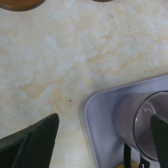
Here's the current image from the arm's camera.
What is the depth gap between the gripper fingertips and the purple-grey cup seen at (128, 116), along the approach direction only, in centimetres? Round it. About 3 centimetres.
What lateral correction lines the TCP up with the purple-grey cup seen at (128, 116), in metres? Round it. Looks like 0.03 metres to the right.
